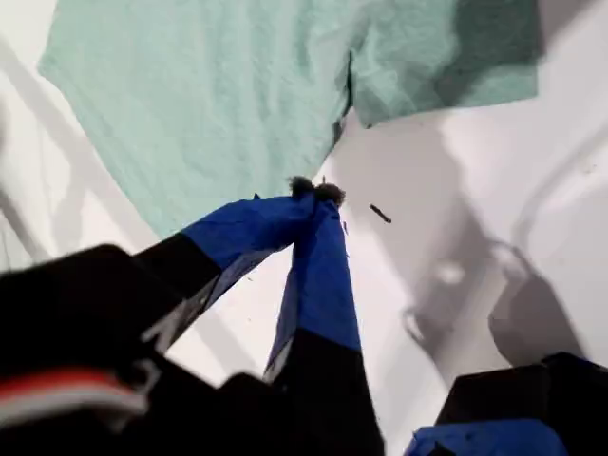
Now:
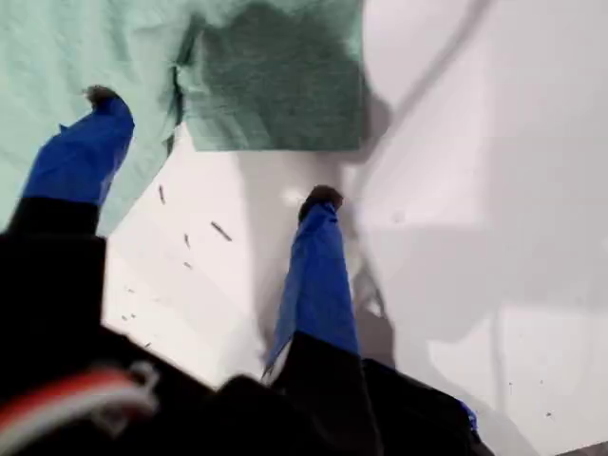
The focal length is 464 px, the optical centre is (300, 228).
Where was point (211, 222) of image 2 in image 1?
[370, 205]
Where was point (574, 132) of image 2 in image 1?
out of view
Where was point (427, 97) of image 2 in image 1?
out of view
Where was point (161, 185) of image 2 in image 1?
[329, 169]
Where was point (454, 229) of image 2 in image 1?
out of view
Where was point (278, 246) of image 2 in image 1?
[439, 224]
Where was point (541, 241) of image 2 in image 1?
out of view
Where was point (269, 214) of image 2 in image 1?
[431, 189]
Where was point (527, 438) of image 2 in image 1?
out of view
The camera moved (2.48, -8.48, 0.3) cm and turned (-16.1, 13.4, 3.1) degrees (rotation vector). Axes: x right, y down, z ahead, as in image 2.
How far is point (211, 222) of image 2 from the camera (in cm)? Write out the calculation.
In image 1: (370, 205)
Lens distortion: small
With the camera's turn undone = (370, 205) rotated by (16.1, -13.4, -3.1) degrees = (256, 68)
Shift in y = 68 - 222 = -154 px
Pixels from centre = 68 - 228 = -160 px
Depth = (focal length * move down - pixels from centre * move ahead) / shift = (464 * (-8.48) - (-160) * 0.3) / (-154) = (-3934.72 - (-48)) / (-154) = -3886.72 / (-154) = 25.2 cm
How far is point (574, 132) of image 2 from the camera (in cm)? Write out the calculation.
In image 1: out of view, so can't triangulate
Depth by eye ~ 18.8 cm
